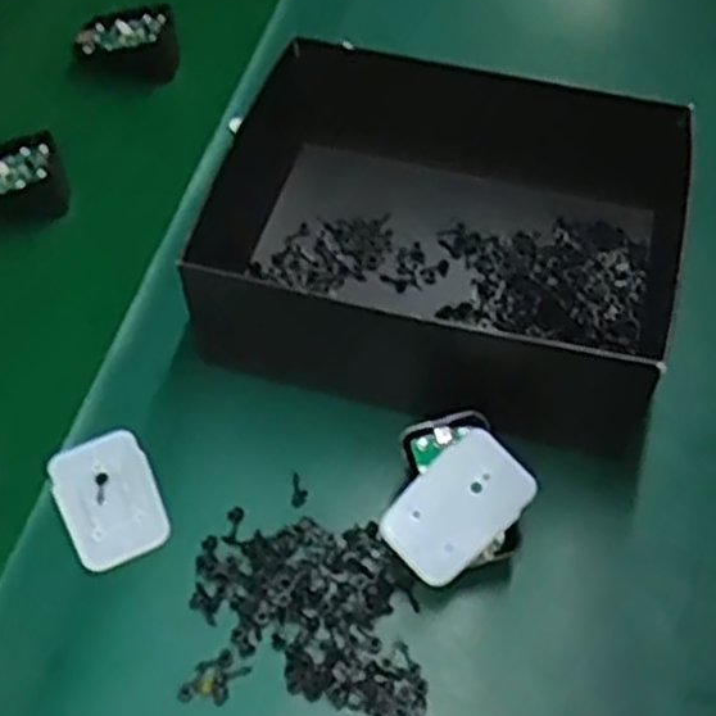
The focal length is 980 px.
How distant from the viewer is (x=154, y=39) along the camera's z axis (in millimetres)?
666

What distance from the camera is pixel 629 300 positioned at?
0.549 metres

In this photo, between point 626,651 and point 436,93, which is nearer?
point 626,651

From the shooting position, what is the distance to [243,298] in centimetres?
47.3

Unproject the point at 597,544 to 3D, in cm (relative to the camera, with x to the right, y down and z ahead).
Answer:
(11.7, 9.1, 47.4)

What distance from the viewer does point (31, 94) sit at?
64.4 cm

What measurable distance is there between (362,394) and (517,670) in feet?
0.518

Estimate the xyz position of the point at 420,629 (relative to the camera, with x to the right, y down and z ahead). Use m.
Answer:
(0.029, 0.124, 0.449)

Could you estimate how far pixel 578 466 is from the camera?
1.604ft

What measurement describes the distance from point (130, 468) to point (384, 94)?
263 millimetres

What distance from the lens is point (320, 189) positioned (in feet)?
1.989

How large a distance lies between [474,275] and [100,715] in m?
0.301

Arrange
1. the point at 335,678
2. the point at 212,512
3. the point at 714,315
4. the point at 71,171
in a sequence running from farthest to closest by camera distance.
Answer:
the point at 71,171 > the point at 714,315 > the point at 212,512 > the point at 335,678

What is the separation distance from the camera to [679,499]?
0.491m

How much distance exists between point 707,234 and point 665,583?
21.0 centimetres

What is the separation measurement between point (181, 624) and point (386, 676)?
0.096 metres

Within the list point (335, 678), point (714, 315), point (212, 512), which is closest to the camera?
point (335, 678)

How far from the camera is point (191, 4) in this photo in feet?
2.588

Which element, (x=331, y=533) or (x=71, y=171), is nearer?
(x=331, y=533)

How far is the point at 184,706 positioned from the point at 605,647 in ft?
0.623

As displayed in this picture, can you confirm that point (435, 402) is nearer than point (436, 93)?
Yes

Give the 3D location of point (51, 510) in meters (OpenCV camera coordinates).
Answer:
(-0.148, 0.073, 0.484)

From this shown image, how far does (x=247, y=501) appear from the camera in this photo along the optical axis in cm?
48.8
